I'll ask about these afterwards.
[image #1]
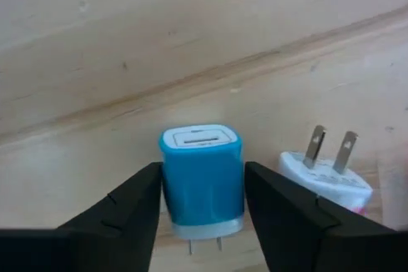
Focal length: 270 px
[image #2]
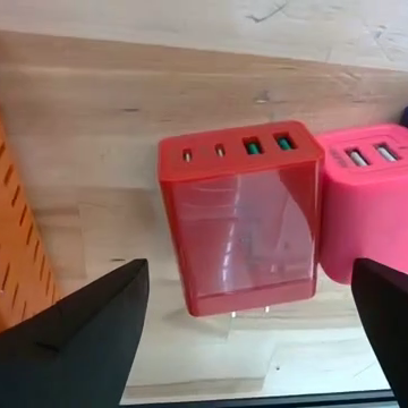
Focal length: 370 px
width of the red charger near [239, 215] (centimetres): 4.3
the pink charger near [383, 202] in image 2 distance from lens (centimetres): 9.8
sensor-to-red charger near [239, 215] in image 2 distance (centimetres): 10.2
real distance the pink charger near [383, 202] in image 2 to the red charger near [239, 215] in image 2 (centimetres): 3.9
